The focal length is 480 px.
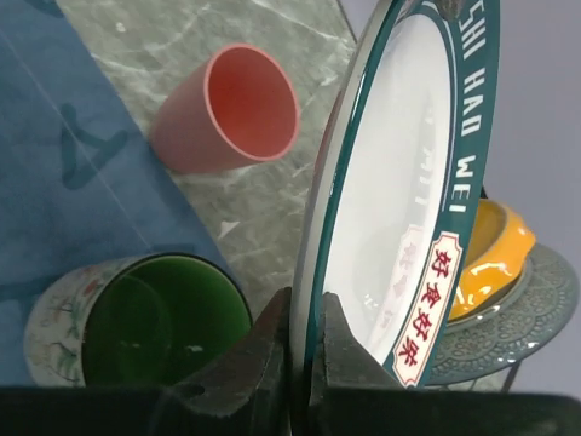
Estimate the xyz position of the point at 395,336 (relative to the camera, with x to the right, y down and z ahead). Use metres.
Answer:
(0.052, 0.058, 0.229)

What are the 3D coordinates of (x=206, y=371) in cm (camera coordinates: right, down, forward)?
(-1.5, 2.8, 8.5)

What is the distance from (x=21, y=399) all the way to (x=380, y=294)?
18.8cm

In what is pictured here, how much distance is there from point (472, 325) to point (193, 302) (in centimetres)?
21.1

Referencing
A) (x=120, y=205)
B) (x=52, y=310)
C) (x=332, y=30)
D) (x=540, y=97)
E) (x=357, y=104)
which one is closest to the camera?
(x=357, y=104)

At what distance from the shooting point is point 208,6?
0.439 metres

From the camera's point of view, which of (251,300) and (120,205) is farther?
(251,300)

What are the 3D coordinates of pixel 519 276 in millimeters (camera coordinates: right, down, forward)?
(190, 48, 378)

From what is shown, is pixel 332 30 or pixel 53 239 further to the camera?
pixel 332 30

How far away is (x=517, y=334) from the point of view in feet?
1.114

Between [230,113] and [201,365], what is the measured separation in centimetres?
19.3

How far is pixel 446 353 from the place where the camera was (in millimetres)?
352

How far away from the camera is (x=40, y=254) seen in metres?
0.320

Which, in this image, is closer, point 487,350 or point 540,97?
point 487,350

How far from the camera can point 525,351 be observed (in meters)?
0.332

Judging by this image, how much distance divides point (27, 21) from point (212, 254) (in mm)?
208

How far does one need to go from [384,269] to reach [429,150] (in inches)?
2.39

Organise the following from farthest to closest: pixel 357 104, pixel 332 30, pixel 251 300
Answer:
pixel 332 30, pixel 251 300, pixel 357 104

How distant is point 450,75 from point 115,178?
252mm

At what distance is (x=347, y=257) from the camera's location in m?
0.173

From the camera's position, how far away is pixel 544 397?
31mm

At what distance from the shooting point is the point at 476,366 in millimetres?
336

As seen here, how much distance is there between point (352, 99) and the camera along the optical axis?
0.101 m
